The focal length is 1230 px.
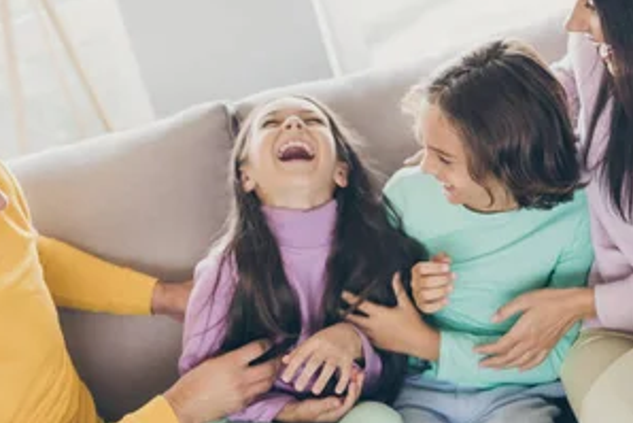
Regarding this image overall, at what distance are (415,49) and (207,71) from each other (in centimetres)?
57

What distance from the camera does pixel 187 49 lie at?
2.89 meters

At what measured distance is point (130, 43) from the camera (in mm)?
2890

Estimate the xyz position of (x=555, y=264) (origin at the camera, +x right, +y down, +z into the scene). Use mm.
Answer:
(372, 83, 1920)

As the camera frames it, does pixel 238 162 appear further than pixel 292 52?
No

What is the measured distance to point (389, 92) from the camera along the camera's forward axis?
217 centimetres

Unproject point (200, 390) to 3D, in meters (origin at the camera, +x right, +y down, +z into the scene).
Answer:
(-0.17, 0.26, 1.78)

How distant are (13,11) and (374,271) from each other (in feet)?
5.31

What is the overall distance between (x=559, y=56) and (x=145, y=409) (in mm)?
932

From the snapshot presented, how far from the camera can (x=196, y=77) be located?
2906 millimetres

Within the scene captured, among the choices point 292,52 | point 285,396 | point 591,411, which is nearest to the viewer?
point 591,411

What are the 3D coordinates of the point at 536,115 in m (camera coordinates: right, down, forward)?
(0.32, -0.14, 1.80)

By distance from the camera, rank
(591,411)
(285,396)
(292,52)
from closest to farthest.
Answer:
(591,411)
(285,396)
(292,52)

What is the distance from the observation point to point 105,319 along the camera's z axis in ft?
6.90

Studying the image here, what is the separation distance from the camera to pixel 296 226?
1953mm

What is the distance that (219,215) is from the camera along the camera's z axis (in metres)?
2.14

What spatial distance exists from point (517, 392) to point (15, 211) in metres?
0.85

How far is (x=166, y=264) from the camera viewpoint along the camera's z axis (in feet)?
6.95

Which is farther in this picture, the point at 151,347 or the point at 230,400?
the point at 151,347

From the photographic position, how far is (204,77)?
291 centimetres

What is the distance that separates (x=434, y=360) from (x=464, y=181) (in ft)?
0.92

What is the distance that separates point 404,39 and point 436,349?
141cm

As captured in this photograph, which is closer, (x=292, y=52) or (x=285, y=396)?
(x=285, y=396)
